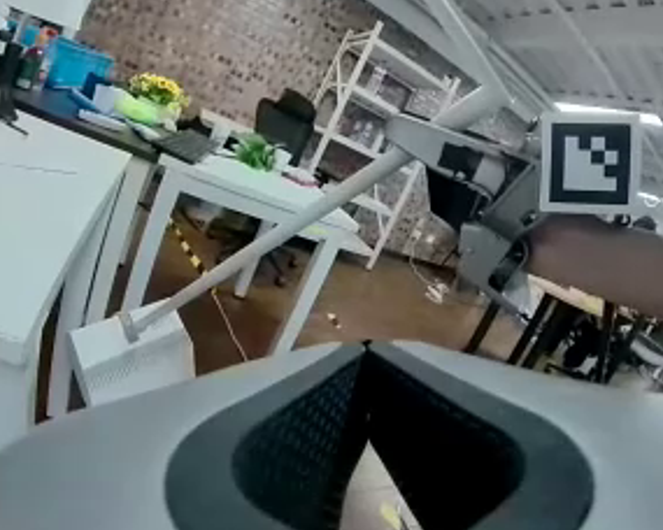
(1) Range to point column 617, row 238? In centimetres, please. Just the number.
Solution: 20.8
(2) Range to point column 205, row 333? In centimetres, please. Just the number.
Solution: 155.6
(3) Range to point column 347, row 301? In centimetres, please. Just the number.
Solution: 255.2
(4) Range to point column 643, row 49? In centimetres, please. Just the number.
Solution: 210.2
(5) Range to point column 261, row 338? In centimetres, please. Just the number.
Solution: 172.5
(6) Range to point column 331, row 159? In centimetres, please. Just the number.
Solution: 341.8
